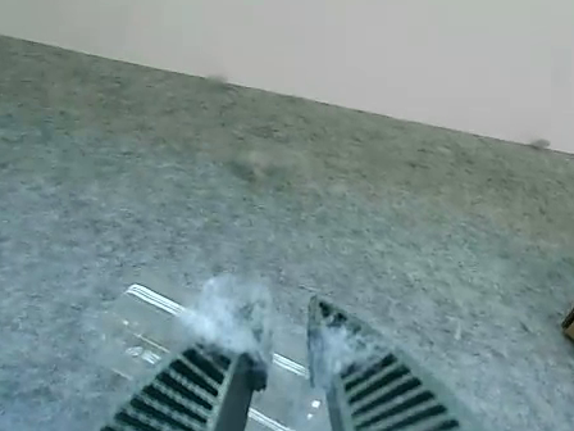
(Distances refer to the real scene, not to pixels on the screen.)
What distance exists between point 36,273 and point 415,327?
184 mm

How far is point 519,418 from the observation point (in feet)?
0.843

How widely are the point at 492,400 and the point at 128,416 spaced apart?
21.2 cm

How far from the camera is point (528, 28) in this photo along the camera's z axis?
0.424 metres

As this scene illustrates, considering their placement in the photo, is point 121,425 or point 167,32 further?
point 167,32

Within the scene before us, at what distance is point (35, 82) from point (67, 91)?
2.4 centimetres

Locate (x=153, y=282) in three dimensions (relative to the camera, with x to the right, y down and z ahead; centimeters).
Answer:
(-6.4, 3.2, 27.7)

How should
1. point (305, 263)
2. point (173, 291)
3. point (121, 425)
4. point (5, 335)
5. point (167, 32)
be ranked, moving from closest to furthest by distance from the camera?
point (121, 425), point (5, 335), point (173, 291), point (305, 263), point (167, 32)

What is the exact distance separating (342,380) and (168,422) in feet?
0.104

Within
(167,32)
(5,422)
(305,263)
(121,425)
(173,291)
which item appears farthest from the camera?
(167,32)

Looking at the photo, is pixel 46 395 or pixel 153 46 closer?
pixel 46 395

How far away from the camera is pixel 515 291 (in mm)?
326

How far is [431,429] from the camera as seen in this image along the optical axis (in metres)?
0.090

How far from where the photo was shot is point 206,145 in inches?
14.96

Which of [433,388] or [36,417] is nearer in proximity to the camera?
[433,388]

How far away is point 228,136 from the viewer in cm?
39.4

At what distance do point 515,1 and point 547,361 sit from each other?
0.256 metres

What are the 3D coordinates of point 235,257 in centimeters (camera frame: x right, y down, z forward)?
(-2.7, 2.2, 30.1)

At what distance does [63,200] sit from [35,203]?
0.045 ft

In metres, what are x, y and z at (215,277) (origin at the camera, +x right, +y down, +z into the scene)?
(-0.035, 0.031, 0.287)

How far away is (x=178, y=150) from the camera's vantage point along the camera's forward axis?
0.368 m

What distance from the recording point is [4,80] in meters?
0.392

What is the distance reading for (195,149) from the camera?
373 millimetres
